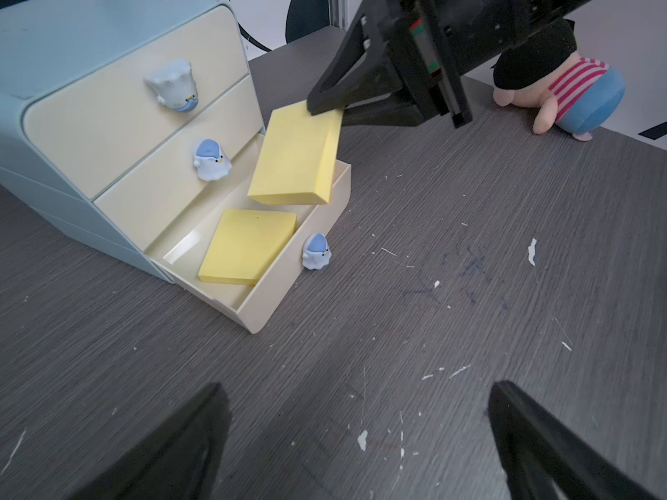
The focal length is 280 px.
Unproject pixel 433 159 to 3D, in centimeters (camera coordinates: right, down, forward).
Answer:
(13.7, -11.5, 36.6)

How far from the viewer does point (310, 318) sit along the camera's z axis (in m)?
0.255

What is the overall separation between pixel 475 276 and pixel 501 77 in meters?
0.316

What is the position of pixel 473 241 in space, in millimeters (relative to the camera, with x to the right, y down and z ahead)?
(153, -10, 293)

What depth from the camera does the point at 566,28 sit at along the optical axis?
0.352m

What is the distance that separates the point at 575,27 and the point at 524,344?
0.482m

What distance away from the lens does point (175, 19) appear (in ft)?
0.656

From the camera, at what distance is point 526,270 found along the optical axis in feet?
0.888

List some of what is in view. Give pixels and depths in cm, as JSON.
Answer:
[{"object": "drawer", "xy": [128, 129], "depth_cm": 19.0}]

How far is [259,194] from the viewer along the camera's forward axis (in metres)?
0.208

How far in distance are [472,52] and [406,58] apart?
4.2 cm

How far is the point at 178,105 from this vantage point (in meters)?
0.196

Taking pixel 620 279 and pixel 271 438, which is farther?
pixel 620 279

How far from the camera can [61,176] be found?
0.549 ft

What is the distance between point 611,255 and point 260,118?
1.302 ft

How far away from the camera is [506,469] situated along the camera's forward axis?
0.280 feet

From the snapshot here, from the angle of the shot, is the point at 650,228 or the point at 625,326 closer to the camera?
the point at 625,326
